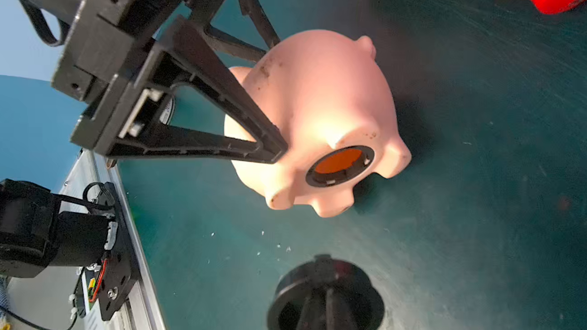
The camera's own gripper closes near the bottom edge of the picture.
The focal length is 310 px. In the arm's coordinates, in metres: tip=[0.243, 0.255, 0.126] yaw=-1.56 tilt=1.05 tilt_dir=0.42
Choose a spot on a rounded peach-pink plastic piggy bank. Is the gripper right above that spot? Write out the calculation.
Rounded peach-pink plastic piggy bank: pixel (321, 101)
Spot straight below the gripper: (430, 306)
Error right in the picture ≈ -0.018 m
Error up in the picture ≈ 0.093 m
Picture right, in the arm's axes = (cos(yaw), sin(yaw)) = (cos(-1.56), sin(-1.56)) = (0.011, -1.000)
Picture up, in the arm's axes = (-sin(yaw), cos(yaw)) = (1.000, 0.011)
Move = error right * picture right + error up * picture up = -0.018 * (0.011, -1.000) + 0.093 * (1.000, 0.011) = (0.093, 0.019) m
New position = tip + move = (0.243, 0.255) + (0.093, 0.019) = (0.336, 0.274) m
Distance to move = sqrt(0.093^2 + 0.019^2) = 0.095 m
Lined up (within 0.02 m)? 0.095 >= 0.02, so no
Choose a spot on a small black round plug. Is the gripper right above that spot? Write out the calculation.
Small black round plug: pixel (283, 317)
Spot straight below the gripper: (430, 306)
Error right in the picture ≈ -0.011 m
Error up in the picture ≈ -0.002 m
Picture right, in the arm's axes = (cos(yaw), sin(yaw)) = (cos(-1.56), sin(-1.56)) = (0.011, -1.000)
Picture up, in the arm's axes = (-sin(yaw), cos(yaw)) = (1.000, 0.011)
Move = error right * picture right + error up * picture up = -0.011 * (0.011, -1.000) + (-0.002) * (1.000, 0.011) = (-0.002, 0.011) m
New position = tip + move = (0.243, 0.255) + (-0.002, 0.011) = (0.241, 0.266) m
Distance to move = sqrt((-0.002)^2 + 0.011^2) = 0.011 m
Lined up (within 0.02 m)? 0.011 < 0.02, so yes
